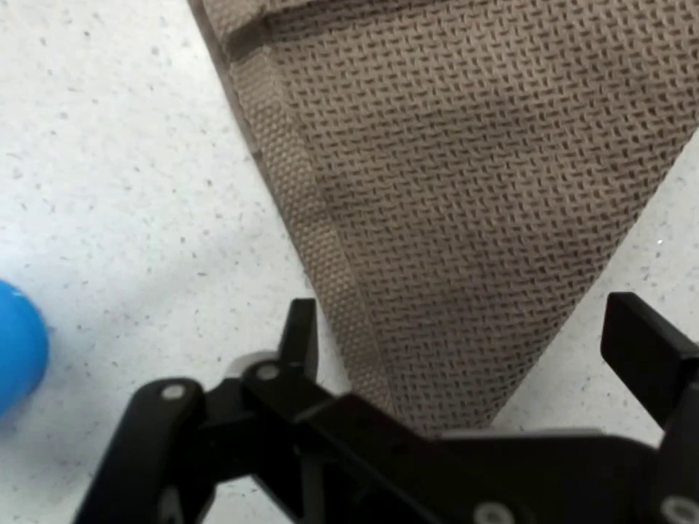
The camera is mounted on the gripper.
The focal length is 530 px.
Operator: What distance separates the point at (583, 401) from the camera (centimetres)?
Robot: Around 23cm.
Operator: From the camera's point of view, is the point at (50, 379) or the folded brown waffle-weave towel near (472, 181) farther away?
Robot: The farther one is the point at (50, 379).
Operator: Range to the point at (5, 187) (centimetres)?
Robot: The depth is 22cm.
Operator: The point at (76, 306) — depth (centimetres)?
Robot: The point at (76, 306) sits about 23cm away.
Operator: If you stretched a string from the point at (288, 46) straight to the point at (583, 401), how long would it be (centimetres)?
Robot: My estimate is 19cm.
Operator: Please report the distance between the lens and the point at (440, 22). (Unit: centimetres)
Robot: 19cm or so.
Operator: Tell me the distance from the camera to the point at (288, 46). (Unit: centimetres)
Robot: Depth: 19cm.
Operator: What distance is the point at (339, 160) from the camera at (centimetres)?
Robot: About 20cm from the camera.
